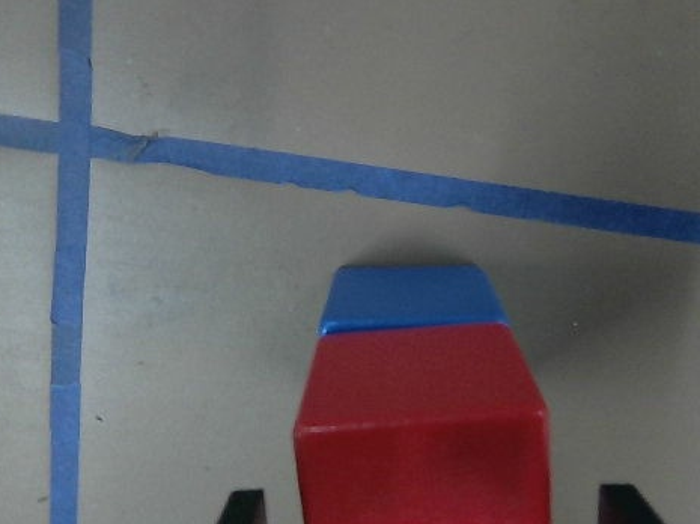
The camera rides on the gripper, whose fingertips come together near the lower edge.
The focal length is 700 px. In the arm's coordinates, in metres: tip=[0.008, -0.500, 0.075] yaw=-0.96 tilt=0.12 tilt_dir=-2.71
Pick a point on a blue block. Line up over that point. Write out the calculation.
Blue block: pixel (372, 297)
Going straight down, the gripper lands at: (430, 520)
Gap right in the image ≈ -0.014 m
Gap up in the image ≈ 0.041 m
Image right, in the arm's axes = (cos(yaw), sin(yaw)) = (cos(-0.96), sin(-0.96)) = (0.574, -0.819)
Image up, in the arm's axes = (-sin(yaw), cos(yaw)) = (0.819, 0.574)
Move = gap right × image right + gap up × image up = -0.014 × (0.574, -0.819) + 0.041 × (0.819, 0.574) = (0.026, 0.035) m
Goal = tip + move = (0.008, -0.500) + (0.026, 0.035) = (0.034, -0.465) m
Distance to move = √(0.026² + 0.035²) = 0.044 m
Already lined up (within 0.02 m)? 0.044 ≥ 0.02, so no
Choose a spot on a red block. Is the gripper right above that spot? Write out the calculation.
Red block: pixel (423, 425)
Going straight down, the gripper lands at: (430, 520)
Gap right in the image ≈ -0.003 m
Gap up in the image ≈ 0.031 m
Image right, in the arm's axes = (cos(yaw), sin(yaw)) = (cos(-0.96), sin(-0.96)) = (0.574, -0.819)
Image up, in the arm's axes = (-sin(yaw), cos(yaw)) = (0.819, 0.574)
Move = gap right × image right + gap up × image up = -0.003 × (0.574, -0.819) + 0.031 × (0.819, 0.574) = (0.024, 0.020) m
Goal = tip + move = (0.008, -0.500) + (0.024, 0.020) = (0.032, -0.480) m
Distance to move = √(0.024² + 0.020²) = 0.031 m
Lined up (within 0.02 m)? 0.031 ≥ 0.02, so no
